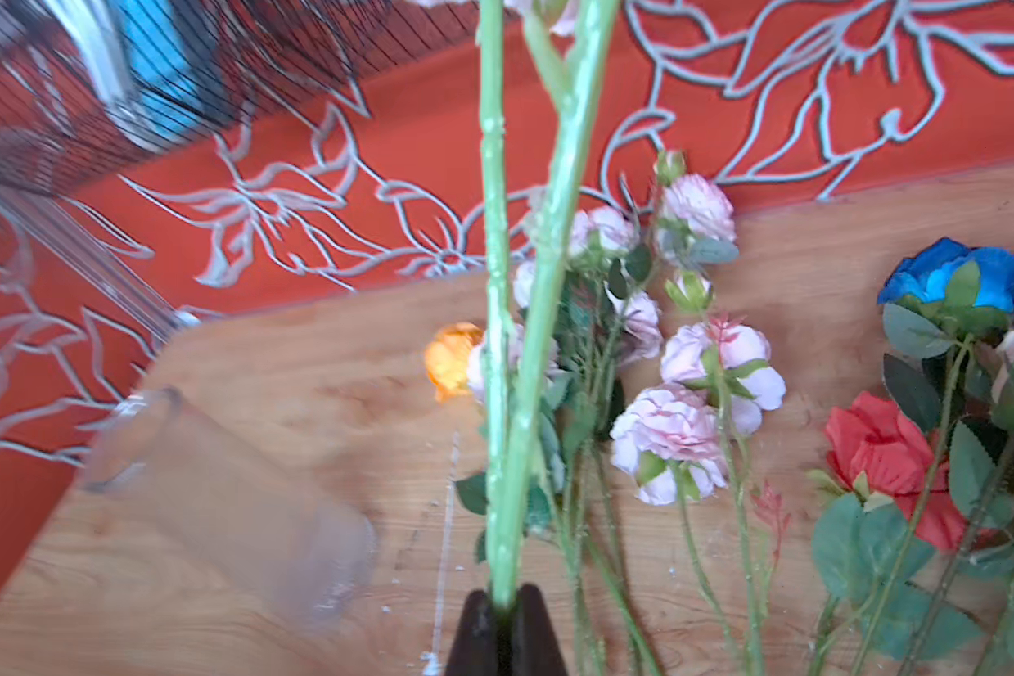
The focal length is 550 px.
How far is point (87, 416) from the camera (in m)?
0.757
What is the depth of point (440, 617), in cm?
38.9
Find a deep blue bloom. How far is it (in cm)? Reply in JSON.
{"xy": [924, 274], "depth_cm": 34.6}
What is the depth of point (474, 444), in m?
0.472
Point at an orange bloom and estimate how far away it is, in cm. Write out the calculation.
Location: (449, 349)
Edges: (440, 400), (458, 322)
Apparent size = √((458 − 440)² + (400 − 322)²) = 80 px
Physical size ≈ 6.9 cm
Depth = focal length × physical size / apparent size = 550 × 6.9 / 80 = 47.4 cm
